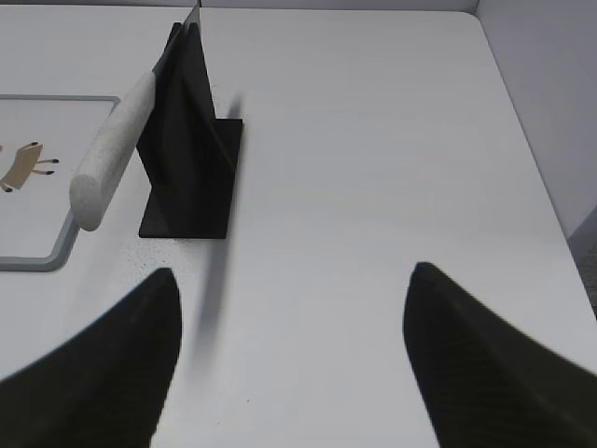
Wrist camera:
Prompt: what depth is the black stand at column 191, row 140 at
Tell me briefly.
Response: About 39.6 centimeters from the camera.

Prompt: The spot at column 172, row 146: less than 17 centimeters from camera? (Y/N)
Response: N

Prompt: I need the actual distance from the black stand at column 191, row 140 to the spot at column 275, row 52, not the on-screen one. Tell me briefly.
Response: ~23.8 centimeters

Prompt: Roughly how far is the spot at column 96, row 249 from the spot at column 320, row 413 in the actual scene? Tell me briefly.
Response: About 23.6 centimeters, straight-line.

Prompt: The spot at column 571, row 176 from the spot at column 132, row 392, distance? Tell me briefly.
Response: About 43.4 centimeters apart.

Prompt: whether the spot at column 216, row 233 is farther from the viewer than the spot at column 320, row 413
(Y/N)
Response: Y

